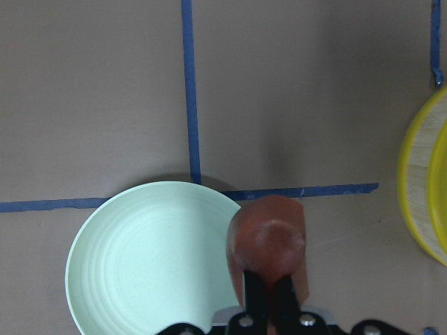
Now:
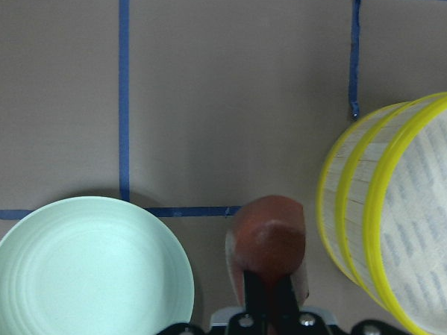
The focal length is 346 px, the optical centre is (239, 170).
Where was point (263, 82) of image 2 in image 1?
[336, 52]
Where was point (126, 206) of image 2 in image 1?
[201, 190]
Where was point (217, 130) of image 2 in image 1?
[289, 108]
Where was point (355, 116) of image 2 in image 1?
[439, 84]
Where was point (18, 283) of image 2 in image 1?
[97, 271]
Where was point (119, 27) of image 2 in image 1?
[183, 3]
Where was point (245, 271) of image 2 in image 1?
on the gripper
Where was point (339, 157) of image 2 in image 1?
[426, 129]
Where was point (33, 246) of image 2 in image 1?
[110, 234]
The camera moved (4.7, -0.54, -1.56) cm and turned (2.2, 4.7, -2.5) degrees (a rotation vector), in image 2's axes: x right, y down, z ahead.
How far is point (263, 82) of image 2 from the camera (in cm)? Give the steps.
In image 1: (336, 52)
Lens distortion: small
Without the rotation = (336, 52) rotated by (-2.2, -4.7, 2.5) degrees = (310, 72)
Disparity in x = 310 - 263 = 47 px
Pixels from centre = 310 - 239 = 71 px
Depth = (focal length * move right - pixels from centre * move ahead) / disparity = (346 * 4.7 - 71 * (-1.56)) / 47 = (1626.2 - (-110.76)) / 47 = 1736.96 / 47 = 37.0 cm
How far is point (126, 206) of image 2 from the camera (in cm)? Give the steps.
In image 1: (201, 190)
Lens distortion: small
Without the rotation = (201, 190) rotated by (-2.2, -4.7, 2.5) degrees = (171, 201)
Disparity in x = 171 - 126 = 45 px
Pixels from centre = 171 - 239 = -68 px
Depth = (focal length * move right - pixels from centre * move ahead) / disparity = (346 * 4.7 - (-68) * (-1.56)) / 45 = (1626.2 - 106.08) / 45 = 1520.12 / 45 = 33.8 cm
